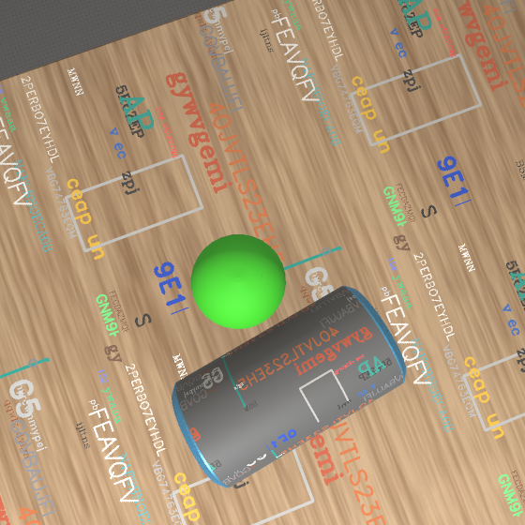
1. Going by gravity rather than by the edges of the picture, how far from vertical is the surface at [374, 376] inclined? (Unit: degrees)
64 deg
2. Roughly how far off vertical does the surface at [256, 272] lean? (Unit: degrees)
67 deg
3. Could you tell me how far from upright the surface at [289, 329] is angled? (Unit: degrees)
30 deg
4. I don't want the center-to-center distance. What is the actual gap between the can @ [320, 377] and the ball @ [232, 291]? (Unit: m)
0.005m
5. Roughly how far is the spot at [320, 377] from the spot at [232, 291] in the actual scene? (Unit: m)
0.065m
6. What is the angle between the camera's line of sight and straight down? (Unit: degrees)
4 deg
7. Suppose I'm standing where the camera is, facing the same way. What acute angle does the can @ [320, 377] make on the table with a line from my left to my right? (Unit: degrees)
30 deg
